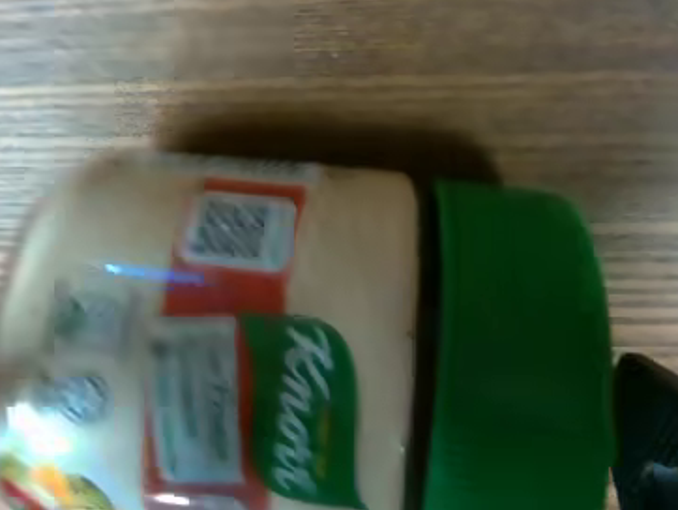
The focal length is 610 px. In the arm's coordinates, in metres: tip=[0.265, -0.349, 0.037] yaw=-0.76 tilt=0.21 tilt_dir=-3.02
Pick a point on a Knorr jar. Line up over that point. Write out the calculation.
Knorr jar: at (294, 334)
Spot straight below the gripper: (321, 209)
Error right in the image ≈ 0.001 m
Error up in the image ≈ 0.020 m (as if seen from straight overhead; perspective puts the point's pixel below the landing spot)
Image right, in the arm's axes = (cos(yaw), sin(yaw)) = (cos(-0.76), sin(-0.76)) = (0.725, -0.689)
Image up, in the arm's axes = (-sin(yaw), cos(yaw)) = (0.689, 0.725)
Move = error right × image right + error up × image up = 0.001 × (0.725, -0.689) + 0.020 × (0.689, 0.725) = (0.015, 0.014) m
Goal = tip + move = (0.265, -0.349) + (0.015, 0.014) = (0.280, -0.335) m
Length of the move = √(0.015² + 0.014²) = 0.021 m
Lined up before the move (within 0.02 m)? 0.021 ≥ 0.02, so no
